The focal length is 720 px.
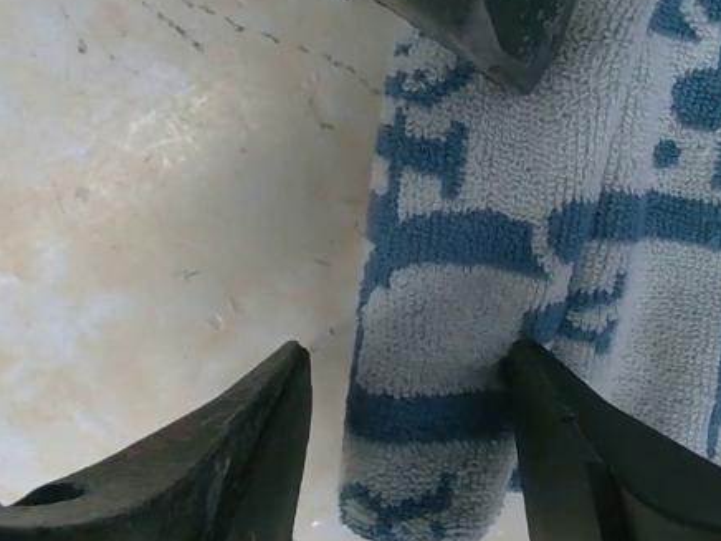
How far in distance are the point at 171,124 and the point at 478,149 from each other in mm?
62

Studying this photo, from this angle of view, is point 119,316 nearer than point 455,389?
No

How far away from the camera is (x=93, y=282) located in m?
0.152

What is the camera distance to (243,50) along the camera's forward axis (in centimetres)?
14.1

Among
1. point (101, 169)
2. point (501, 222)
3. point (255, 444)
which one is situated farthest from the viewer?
point (101, 169)

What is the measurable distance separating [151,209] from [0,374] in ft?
0.157

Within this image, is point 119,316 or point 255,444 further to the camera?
point 119,316

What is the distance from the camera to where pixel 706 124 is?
13.1 centimetres

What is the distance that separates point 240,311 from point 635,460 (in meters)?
0.095

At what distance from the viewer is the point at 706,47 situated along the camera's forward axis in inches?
5.04

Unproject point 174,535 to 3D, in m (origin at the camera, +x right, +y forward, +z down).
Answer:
(-0.017, 0.068, 0.024)

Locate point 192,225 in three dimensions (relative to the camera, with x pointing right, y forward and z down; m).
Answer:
(-0.034, 0.150, -0.009)

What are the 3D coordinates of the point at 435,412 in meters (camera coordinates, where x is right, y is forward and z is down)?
(0.014, 0.135, 0.027)

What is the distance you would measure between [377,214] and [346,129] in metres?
0.027

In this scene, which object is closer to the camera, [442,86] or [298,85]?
[442,86]

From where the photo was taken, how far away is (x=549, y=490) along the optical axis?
0.343 ft

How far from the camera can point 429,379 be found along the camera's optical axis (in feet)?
0.437

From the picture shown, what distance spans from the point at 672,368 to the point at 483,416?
0.138 feet

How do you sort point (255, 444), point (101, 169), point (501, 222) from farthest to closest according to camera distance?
point (101, 169)
point (501, 222)
point (255, 444)

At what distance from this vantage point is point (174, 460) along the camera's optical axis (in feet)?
0.288

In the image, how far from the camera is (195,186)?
0.486 ft

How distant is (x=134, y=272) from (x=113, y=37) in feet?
0.152

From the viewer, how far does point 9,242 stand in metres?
0.149
